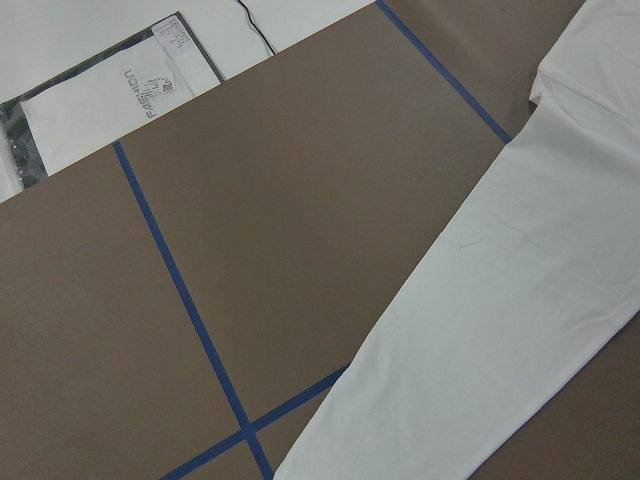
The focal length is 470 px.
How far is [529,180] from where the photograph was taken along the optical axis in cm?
50.9

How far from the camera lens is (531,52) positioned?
1.881 feet

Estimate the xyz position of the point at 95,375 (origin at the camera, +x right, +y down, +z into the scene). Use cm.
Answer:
(-23.7, 14.0, 48.9)

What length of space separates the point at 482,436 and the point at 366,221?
0.241 m

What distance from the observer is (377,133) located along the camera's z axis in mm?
557

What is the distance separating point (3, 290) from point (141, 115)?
1.113 feet

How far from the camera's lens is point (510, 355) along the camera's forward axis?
446mm

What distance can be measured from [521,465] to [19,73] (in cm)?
95.6

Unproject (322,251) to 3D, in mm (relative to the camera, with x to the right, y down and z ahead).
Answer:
(2, 10, 509)

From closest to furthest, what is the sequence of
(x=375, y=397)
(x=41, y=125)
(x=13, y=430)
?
(x=375, y=397)
(x=13, y=430)
(x=41, y=125)

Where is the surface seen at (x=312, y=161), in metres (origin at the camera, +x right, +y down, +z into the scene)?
(-0.010, -0.097, 0.554)

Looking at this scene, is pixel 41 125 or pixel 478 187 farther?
pixel 41 125

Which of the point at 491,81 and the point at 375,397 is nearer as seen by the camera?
the point at 375,397

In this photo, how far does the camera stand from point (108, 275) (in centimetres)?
53.0

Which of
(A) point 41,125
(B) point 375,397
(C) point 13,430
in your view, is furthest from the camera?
(A) point 41,125

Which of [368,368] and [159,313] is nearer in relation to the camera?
[368,368]

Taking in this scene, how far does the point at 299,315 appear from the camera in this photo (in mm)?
486

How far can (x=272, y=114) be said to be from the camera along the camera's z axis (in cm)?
58.7

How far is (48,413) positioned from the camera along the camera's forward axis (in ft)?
1.575

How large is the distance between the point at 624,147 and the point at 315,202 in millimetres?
344

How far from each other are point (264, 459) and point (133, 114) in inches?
22.36

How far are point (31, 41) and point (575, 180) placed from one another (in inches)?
36.30

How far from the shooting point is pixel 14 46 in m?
0.845
